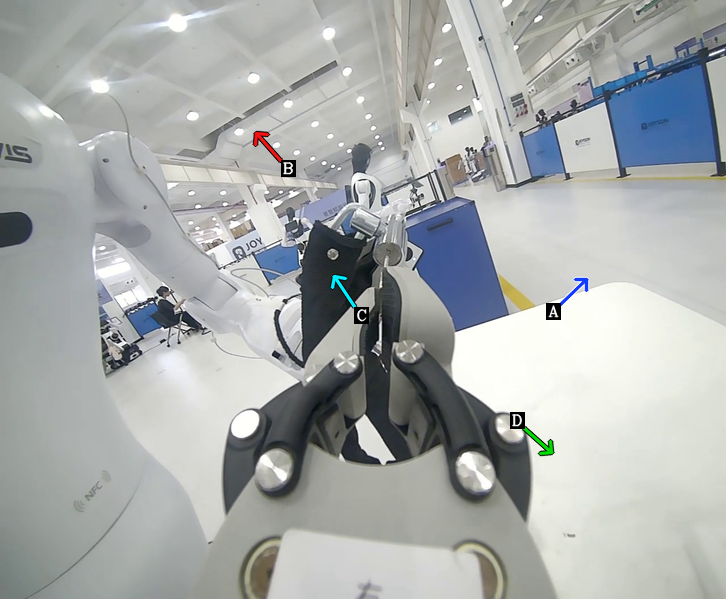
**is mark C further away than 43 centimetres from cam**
no

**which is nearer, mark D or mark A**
Mark D sits closer.

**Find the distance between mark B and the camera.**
Close to 580.4 centimetres.

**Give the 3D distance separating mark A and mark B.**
Around 633.8 centimetres, point to point.

